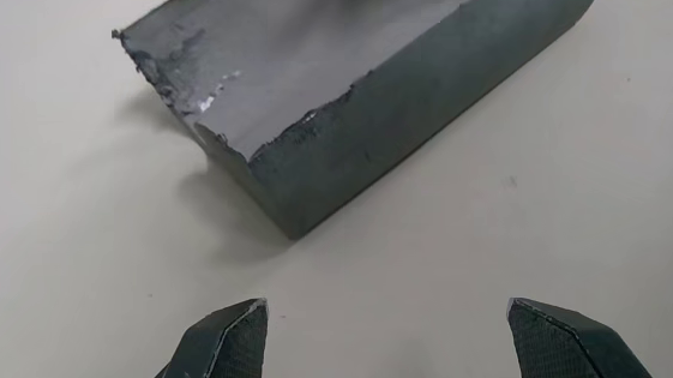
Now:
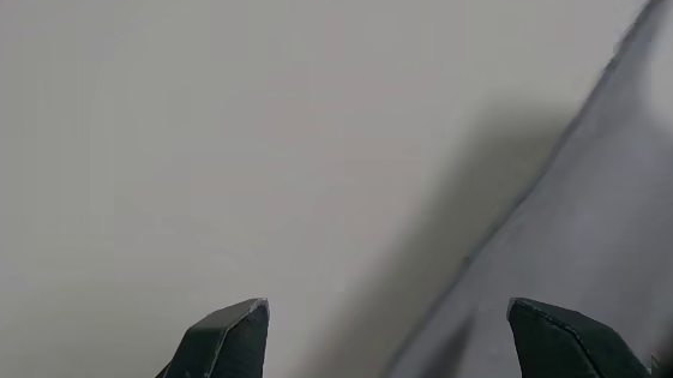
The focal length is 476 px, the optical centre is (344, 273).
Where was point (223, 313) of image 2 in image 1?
on the gripper
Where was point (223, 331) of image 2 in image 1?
on the gripper
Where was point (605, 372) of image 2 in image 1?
on the gripper
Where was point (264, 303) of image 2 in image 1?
on the gripper
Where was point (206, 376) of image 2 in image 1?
on the gripper
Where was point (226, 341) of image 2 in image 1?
on the gripper
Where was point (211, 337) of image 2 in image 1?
on the gripper
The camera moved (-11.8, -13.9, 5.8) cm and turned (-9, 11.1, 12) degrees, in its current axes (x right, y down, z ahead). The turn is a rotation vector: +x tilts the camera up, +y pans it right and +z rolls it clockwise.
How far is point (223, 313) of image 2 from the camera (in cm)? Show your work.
Match in image 1: it moves with the camera, so can't triangulate
Estimated depth: about 9.0 cm
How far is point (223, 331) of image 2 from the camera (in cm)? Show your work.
Match in image 1: it moves with the camera, so can't triangulate
Estimated depth: about 7.7 cm
